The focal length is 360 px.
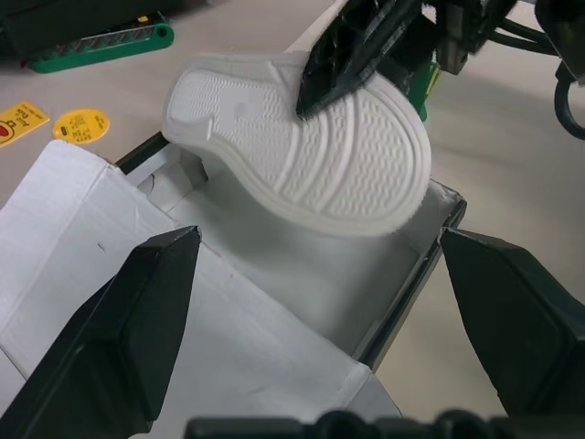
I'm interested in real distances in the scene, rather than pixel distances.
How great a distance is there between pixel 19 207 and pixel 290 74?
0.151m

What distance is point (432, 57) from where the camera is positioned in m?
0.157

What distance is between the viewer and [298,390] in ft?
0.504

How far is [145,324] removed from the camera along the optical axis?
0.067 meters

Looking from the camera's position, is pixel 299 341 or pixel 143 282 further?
pixel 299 341

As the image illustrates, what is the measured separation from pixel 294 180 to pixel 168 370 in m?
0.099

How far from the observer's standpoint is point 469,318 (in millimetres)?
84

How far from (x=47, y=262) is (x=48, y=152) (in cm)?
6.0

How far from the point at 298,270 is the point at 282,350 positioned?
0.097m

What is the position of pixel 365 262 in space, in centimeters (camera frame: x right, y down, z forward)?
(5.3, 2.9, 26.0)

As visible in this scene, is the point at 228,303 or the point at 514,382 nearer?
the point at 514,382

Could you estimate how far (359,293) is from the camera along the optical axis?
0.806 ft

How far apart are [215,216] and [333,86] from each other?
160 millimetres

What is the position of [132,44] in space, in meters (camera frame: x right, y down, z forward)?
(-0.165, -0.186, 0.372)

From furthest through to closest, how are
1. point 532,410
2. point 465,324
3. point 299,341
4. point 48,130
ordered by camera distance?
1. point 48,130
2. point 299,341
3. point 465,324
4. point 532,410

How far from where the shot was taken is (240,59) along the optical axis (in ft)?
0.578

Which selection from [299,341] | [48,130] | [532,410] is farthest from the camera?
[48,130]

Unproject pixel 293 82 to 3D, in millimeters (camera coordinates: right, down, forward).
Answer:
(1, -58, 151)

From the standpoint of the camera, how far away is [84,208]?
0.182 metres

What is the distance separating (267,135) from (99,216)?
9.5 cm

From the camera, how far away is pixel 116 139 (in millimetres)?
308

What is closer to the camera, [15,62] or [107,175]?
[107,175]

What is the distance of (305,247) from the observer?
262 millimetres
